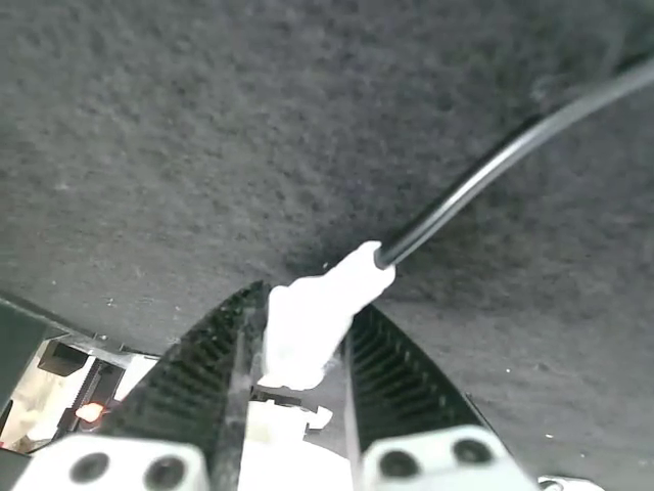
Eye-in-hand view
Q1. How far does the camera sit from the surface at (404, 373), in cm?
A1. Maybe 9.7 cm.

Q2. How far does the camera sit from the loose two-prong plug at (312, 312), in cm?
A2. Maybe 11.0 cm.

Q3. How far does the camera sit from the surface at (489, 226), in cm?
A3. Maybe 9.1 cm.

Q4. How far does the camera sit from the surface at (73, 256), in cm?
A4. Maybe 15.1 cm.

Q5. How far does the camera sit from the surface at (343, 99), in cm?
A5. Maybe 7.4 cm.

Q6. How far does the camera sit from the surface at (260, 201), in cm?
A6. Maybe 10.2 cm.

